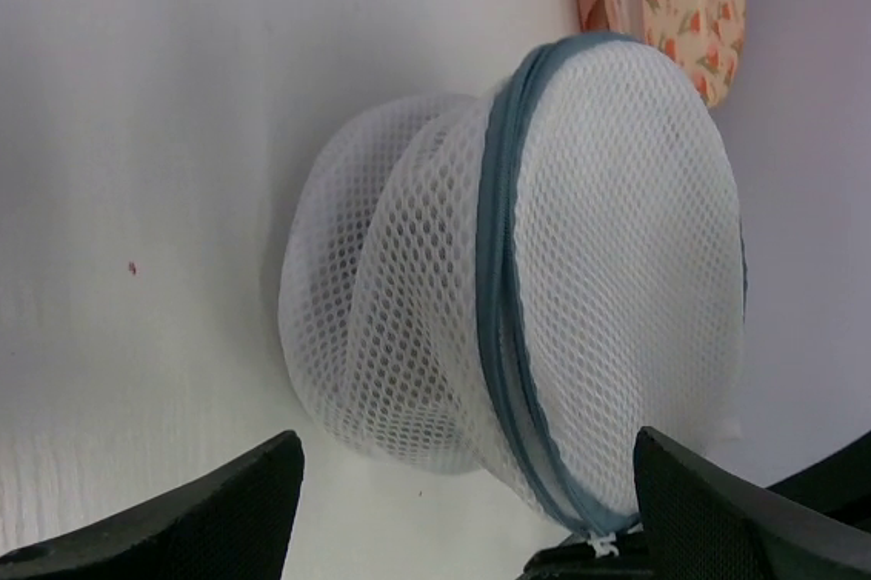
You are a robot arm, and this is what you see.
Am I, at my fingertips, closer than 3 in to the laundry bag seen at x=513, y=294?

Yes.

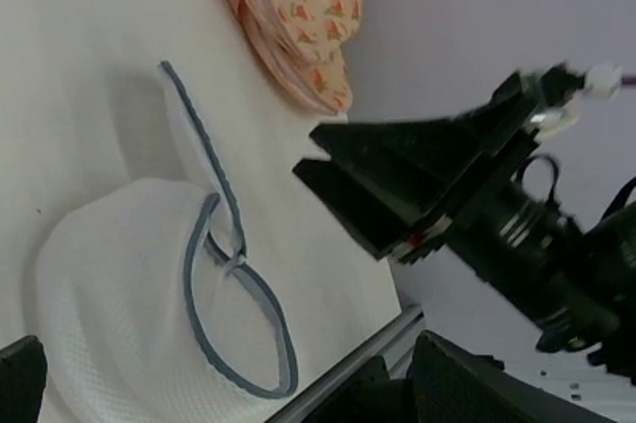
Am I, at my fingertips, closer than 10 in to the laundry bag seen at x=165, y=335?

Yes.

